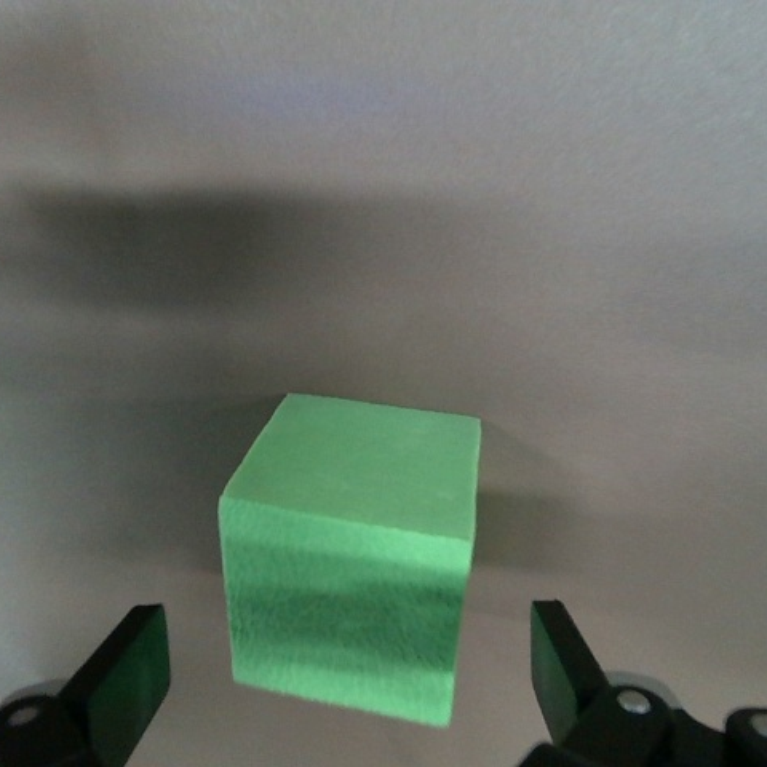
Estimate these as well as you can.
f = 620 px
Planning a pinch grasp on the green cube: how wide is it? I'd put it at 5.6 centimetres.
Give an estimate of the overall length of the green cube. Somewhere around 7.9 centimetres.
